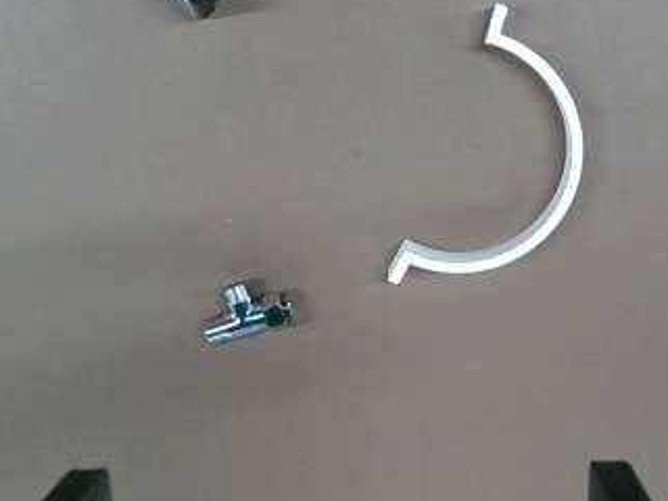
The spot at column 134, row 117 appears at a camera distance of 21.8 in.
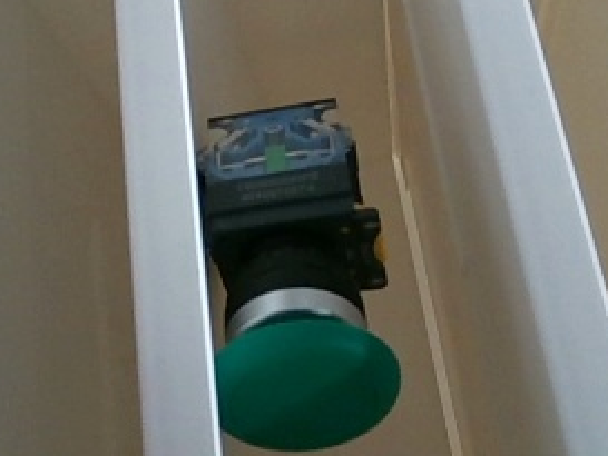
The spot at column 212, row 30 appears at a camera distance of 11.2 in.
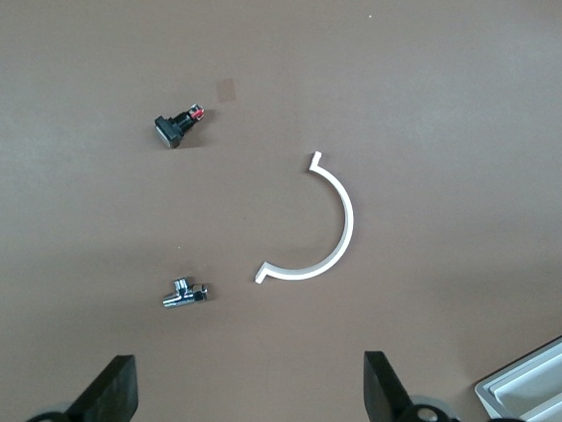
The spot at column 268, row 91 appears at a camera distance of 20.5 in.
